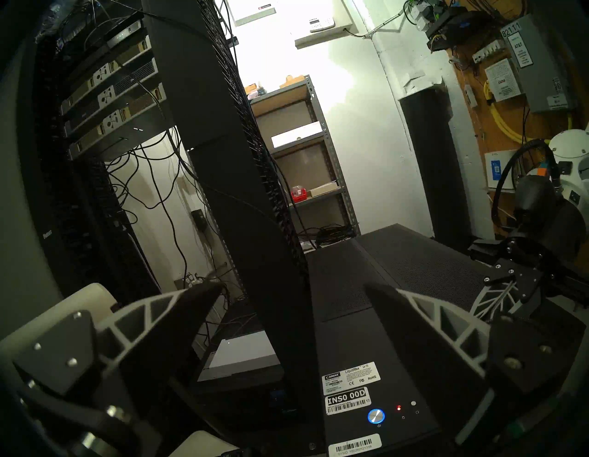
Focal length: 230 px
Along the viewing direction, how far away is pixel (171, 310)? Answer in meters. It's roughly 0.077 meters from the lens.
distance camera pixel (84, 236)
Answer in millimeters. Its depth is about 648 millimeters.
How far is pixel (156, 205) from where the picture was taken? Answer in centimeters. Around 128.4 centimeters.
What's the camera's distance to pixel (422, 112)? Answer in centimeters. Somewhere near 139.0 centimeters.
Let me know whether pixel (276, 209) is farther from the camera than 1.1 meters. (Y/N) N.
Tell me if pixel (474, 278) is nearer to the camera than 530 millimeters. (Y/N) Y.
